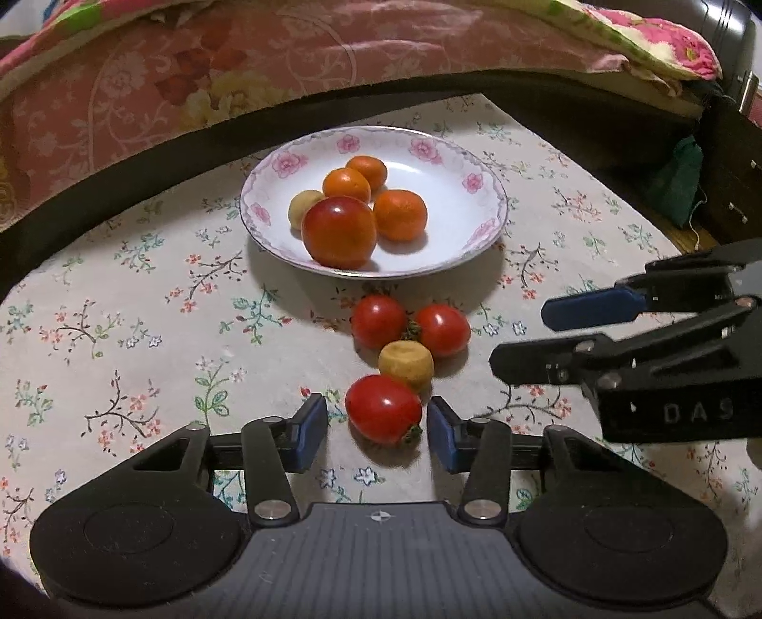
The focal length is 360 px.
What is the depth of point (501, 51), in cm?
32.1
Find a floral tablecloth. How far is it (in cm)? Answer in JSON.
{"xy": [142, 333], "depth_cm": 18.4}
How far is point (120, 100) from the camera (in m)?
0.189
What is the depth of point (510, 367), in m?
0.145
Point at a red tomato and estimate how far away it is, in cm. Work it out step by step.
Location: (383, 408)
Edge pixels: (355, 381), (407, 432)
Apparent size = sqrt((407 - 355)^2 + (432 - 381)^2) = 73 px
Real size ≈ 3.1 cm
Distance = focal length * real size / apparent size = 360 * 3.1 / 73 = 15.3 cm
